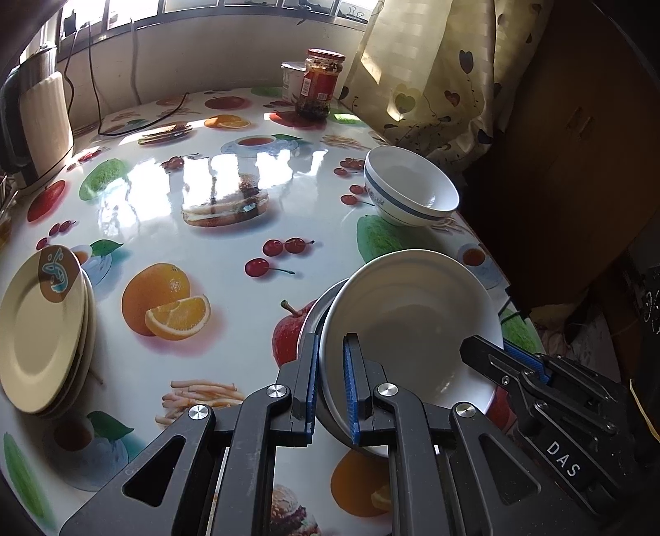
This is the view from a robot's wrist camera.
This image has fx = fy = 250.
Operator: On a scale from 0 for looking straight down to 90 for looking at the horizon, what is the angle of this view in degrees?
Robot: About 37 degrees.
